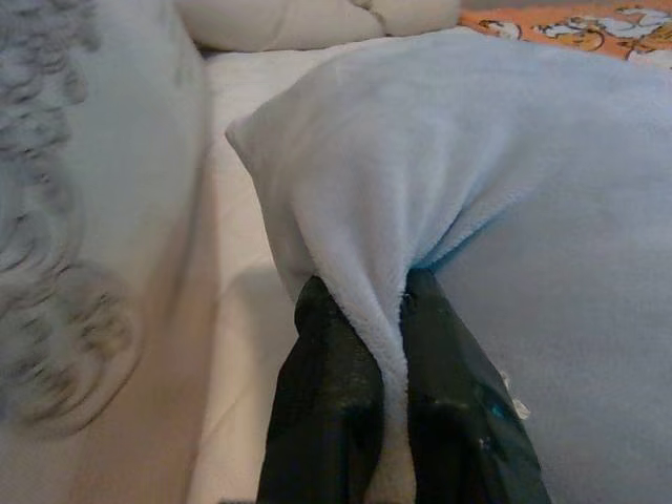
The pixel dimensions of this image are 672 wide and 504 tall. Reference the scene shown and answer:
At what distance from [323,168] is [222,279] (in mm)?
349

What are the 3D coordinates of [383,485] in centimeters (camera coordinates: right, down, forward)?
(0.6, 3.6, 6.5)

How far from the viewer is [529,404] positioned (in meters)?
0.078

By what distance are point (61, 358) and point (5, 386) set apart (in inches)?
1.38

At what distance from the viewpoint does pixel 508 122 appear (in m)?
0.115

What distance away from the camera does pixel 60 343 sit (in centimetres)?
21.1

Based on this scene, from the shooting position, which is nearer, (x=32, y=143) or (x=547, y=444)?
(x=547, y=444)

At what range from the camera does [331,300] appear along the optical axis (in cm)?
7.3

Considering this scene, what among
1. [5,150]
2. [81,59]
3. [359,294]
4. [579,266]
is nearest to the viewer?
[359,294]

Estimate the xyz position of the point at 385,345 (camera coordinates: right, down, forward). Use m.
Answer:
(0.007, 0.015, 0.066)

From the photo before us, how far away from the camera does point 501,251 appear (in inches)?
3.88

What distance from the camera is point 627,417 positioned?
7.3cm

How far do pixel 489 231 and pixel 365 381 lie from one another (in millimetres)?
56

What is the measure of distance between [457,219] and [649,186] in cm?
4.9

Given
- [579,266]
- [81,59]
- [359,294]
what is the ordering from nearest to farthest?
[359,294] → [579,266] → [81,59]

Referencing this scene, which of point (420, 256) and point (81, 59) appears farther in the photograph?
point (81, 59)

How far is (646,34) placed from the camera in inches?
34.22

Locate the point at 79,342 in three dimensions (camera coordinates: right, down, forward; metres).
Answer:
(-0.140, 0.049, 0.225)

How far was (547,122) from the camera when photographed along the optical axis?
0.384 feet

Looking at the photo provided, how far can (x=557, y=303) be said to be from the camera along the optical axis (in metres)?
0.089

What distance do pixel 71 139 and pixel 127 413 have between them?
0.176 meters

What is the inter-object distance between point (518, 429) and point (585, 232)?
0.056 meters
